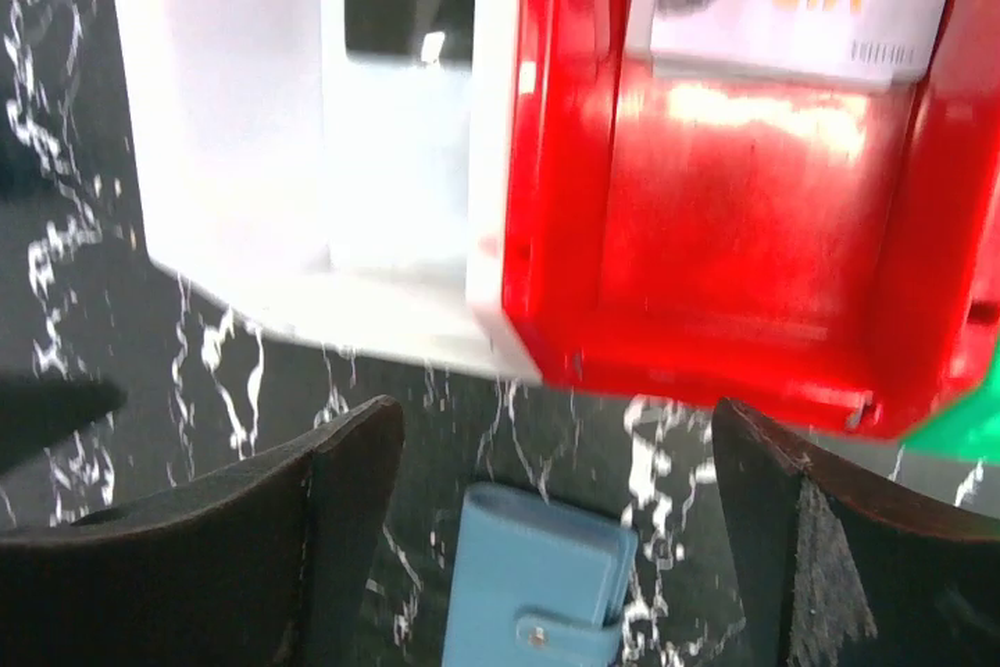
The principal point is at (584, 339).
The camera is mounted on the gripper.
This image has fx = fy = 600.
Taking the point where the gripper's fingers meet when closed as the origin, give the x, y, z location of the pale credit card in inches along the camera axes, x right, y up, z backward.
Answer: 2.9, 4.6, -1.6
